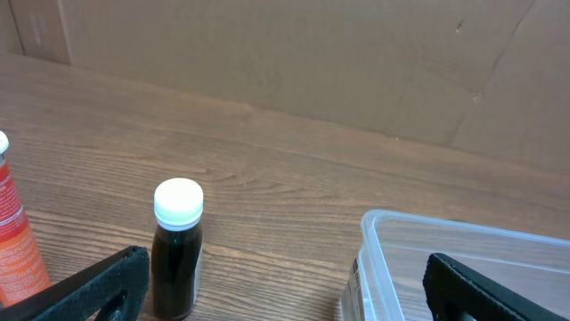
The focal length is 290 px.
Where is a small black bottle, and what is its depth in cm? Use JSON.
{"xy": [179, 195], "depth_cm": 18.1}
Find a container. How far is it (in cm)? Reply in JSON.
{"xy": [521, 259], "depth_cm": 25.1}
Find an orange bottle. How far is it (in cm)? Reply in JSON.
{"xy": [24, 277], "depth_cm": 19.1}
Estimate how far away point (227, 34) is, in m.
0.53
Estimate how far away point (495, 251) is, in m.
0.25
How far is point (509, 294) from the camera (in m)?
0.07
